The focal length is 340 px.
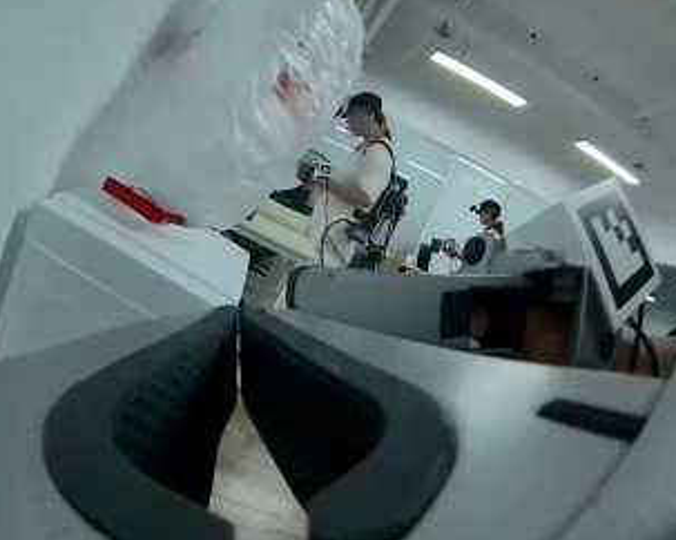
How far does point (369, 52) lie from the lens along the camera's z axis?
10.485 feet

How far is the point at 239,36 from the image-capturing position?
0.36 meters

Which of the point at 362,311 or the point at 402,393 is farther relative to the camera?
the point at 362,311

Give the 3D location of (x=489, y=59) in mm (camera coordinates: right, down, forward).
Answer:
(1652, -1927, 2975)

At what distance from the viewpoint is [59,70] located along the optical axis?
0.21m

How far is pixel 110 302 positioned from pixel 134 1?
37.3 centimetres

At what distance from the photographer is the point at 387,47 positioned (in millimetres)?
3070

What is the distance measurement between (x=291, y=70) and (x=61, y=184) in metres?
0.35

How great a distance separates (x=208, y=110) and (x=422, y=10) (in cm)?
332.4

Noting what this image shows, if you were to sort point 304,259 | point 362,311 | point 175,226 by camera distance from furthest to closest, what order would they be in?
point 304,259 → point 175,226 → point 362,311

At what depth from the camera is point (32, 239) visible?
0.970ft

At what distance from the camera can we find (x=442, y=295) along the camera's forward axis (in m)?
0.15

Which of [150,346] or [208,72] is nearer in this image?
[150,346]

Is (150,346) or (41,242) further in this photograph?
(41,242)

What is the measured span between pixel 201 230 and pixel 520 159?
432.4 centimetres

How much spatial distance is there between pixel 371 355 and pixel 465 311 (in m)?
0.07

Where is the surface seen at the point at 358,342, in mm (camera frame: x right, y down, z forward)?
(6, 20, 98)

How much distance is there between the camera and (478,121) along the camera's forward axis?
364.4 centimetres

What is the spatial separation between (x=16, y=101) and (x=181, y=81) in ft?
0.73

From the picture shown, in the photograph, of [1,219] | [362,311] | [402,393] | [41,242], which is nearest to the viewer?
[402,393]

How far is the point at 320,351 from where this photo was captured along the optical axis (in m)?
0.09

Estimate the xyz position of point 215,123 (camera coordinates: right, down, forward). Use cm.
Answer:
(-14.6, -17.5, 36.6)

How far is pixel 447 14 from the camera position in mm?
2704
